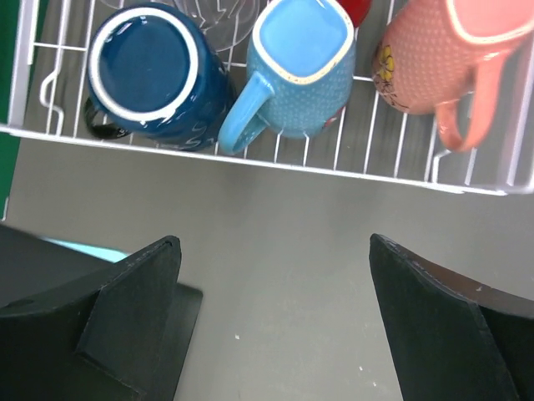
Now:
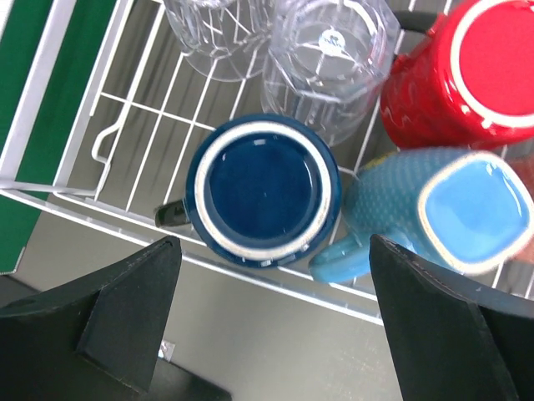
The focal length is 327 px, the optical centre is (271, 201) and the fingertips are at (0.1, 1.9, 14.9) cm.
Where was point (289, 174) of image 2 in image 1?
[164, 47]
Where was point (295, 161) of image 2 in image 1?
[166, 35]
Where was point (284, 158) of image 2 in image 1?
[157, 34]
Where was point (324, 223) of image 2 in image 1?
[196, 78]
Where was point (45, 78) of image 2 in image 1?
out of view
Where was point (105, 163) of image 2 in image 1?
[49, 106]
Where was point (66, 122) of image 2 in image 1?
[8, 72]
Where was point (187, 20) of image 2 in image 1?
out of view
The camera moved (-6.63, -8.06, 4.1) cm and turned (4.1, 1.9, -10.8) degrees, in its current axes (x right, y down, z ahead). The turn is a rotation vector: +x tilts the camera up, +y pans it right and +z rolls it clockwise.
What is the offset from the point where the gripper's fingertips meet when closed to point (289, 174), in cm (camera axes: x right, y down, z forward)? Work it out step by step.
In image 1: (164, 47)
Lens distortion: small
With the camera's turn undone = (164, 47) rotated by (-4.1, -1.9, 10.8) degrees = (184, 56)
Parallax in y = 56 - 174 = -118 px
Pixels from centre = 56 - 201 = -145 px
Depth = (focal length * move down - pixels from centre * move ahead) / parallax = (327 * (-8.06) - (-145) * 4.1) / (-118) = (-2635.62 - (-594.5)) / (-118) = -2041.12 / (-118) = 17.3 cm
Right of the camera = (x - centre x) * depth / focal length = (289 - 271) * 17.3 / 327 = 1.0 cm
Down from the camera = (y - centre y) * depth / focal length = (174 - 201) * 17.3 / 327 = -1.4 cm
Offset = (right, down, depth) - fingertips = (1.0, -1.4, 17.3) - (0.1, 1.9, 14.9) = (0.9, -3.3, 2.4) cm
Would the fingertips close on that exact spot? no
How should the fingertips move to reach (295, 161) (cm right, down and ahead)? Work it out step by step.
In image 1: (166, 35)
Lens distortion: small
With the camera's turn undone = (166, 35) rotated by (-4.1, -1.9, 10.8) degrees = (188, 45)
Parallax in y = 45 - 161 = -116 px
Pixels from centre = 45 - 201 = -156 px
Depth = (focal length * move down - pixels from centre * move ahead) / parallax = (327 * (-8.06) - (-156) * 4.1) / (-116) = (-2635.62 - (-639.6)) / (-116) = -1996.02 / (-116) = 17.2 cm
Right of the camera = (x - centre x) * depth / focal length = (295 - 271) * 17.2 / 327 = 1.3 cm
Down from the camera = (y - centre y) * depth / focal length = (161 - 201) * 17.2 / 327 = -2.1 cm
Offset = (right, down, depth) - fingertips = (1.3, -2.1, 17.2) - (0.1, 1.9, 14.9) = (1.2, -4.0, 2.3) cm
Would the fingertips close on that exact spot? no
